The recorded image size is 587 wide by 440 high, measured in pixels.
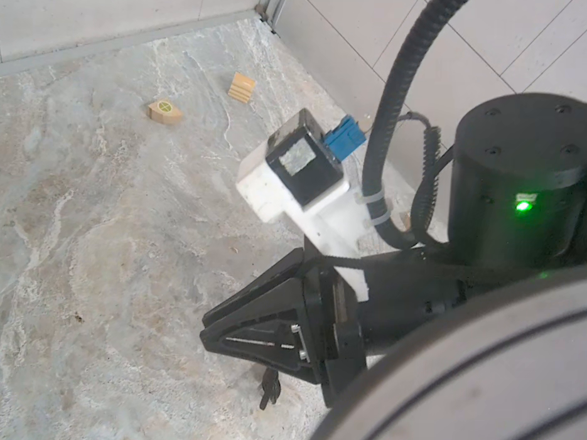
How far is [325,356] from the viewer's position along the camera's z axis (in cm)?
23.9

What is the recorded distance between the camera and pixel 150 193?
47.2cm

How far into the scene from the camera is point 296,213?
20.8cm

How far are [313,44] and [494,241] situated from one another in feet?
2.22

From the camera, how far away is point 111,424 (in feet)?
1.10

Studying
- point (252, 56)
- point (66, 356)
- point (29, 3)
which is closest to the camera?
point (66, 356)

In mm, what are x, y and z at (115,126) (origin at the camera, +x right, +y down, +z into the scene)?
(-212, -102, 499)

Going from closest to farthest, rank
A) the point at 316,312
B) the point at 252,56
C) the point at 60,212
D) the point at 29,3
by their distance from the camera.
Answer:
the point at 316,312 < the point at 60,212 < the point at 29,3 < the point at 252,56

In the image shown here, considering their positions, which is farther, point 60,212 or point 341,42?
point 341,42

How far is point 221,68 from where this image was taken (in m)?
0.64

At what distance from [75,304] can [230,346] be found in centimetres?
19.3

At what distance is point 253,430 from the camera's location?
38.4 centimetres

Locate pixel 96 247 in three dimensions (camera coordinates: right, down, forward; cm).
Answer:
(-19.8, 2.7, 41.1)

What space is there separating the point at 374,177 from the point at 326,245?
0.05 meters

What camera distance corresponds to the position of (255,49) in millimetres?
705

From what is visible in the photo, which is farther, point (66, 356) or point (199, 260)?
point (199, 260)

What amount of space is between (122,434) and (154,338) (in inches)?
3.26

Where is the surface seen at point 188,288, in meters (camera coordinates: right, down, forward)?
(-0.112, 0.068, 0.432)

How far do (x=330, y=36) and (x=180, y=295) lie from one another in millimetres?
538

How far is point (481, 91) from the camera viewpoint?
25.74 inches

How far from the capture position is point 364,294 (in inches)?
9.18

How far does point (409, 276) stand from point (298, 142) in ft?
0.31
